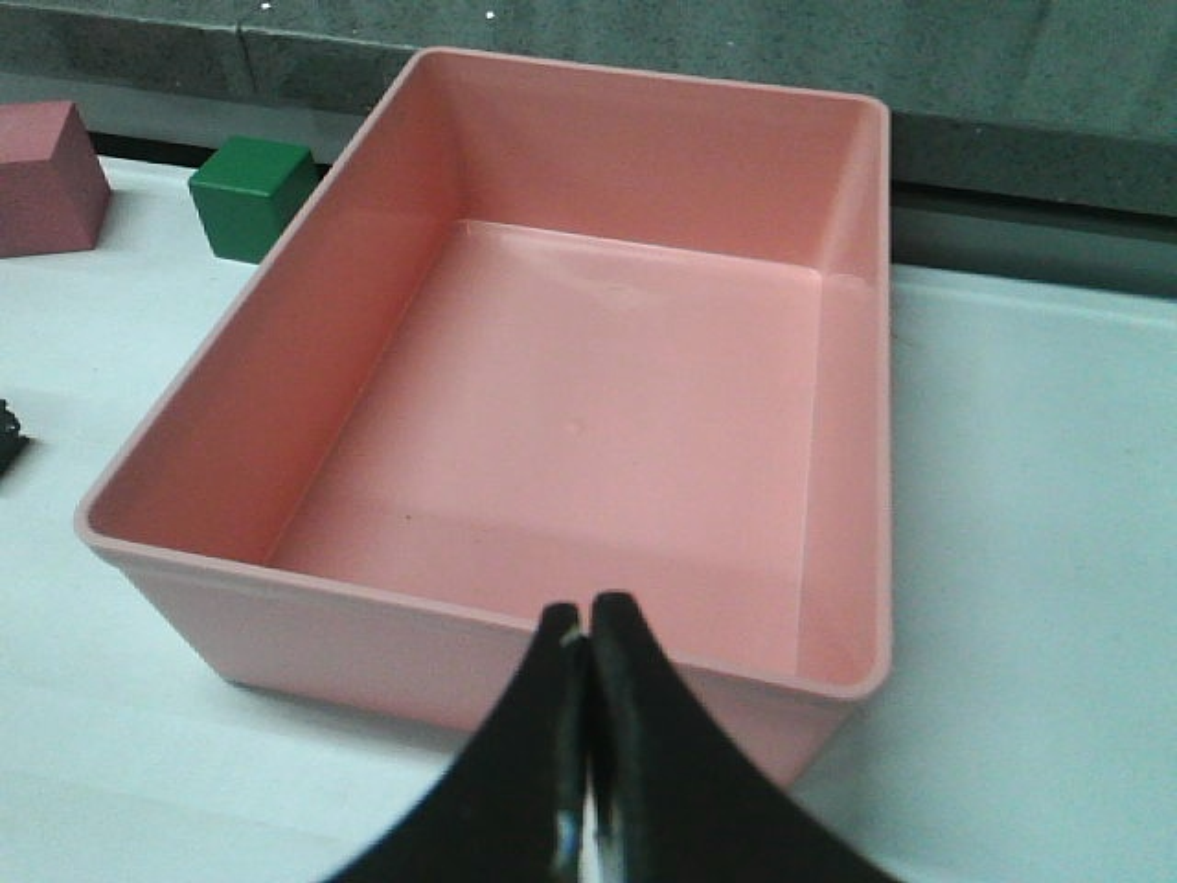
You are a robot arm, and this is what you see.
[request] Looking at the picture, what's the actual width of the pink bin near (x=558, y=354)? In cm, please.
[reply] 23.7 centimeters.
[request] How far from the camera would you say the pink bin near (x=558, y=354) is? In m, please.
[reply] 0.463 meters.
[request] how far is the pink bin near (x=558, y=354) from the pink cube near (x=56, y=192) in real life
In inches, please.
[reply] 11.1 inches.
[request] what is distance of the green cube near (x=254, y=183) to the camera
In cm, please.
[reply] 47.9 centimeters.
